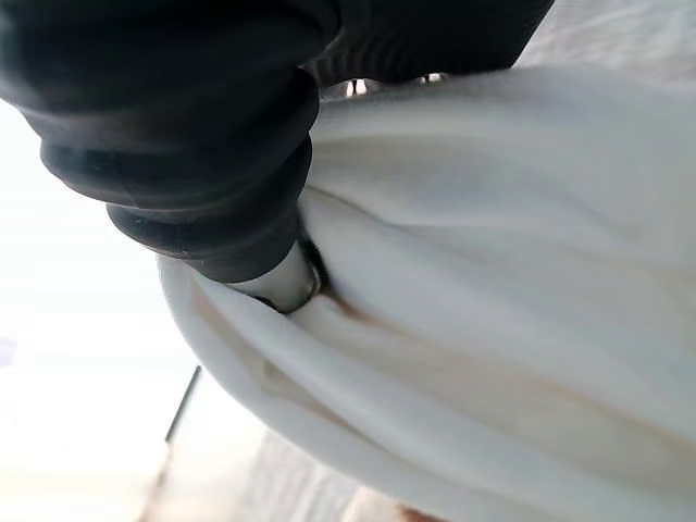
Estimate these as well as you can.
distance camera point (346, 249)
I need it in inches. No need to be exact. 3 inches
distance camera point (430, 38)
I need it in inches. No need to be exact. 3 inches
distance camera point (663, 463)
I need it in inches. No need to be exact. 4 inches
distance camera point (227, 119)
I need it in inches. No need to be exact. 2 inches
distance camera point (678, 467)
I need it in inches. No need to be exact. 4 inches
distance camera point (455, 41)
I need it in inches. No need to be exact. 3 inches
How far does point (663, 463) sit from point (455, 41) in inches? No need to be exact. 5 inches
I need the actual distance from point (430, 38) to point (227, 119), not the on-screen one. I need it in inches. No need to be exact. 2 inches
